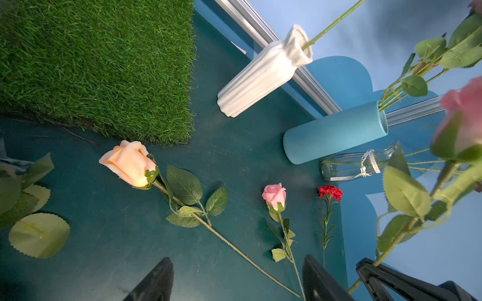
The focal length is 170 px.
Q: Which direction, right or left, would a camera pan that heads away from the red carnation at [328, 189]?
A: left
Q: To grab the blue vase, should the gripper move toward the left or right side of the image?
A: right
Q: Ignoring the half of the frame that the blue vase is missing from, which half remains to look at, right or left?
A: right
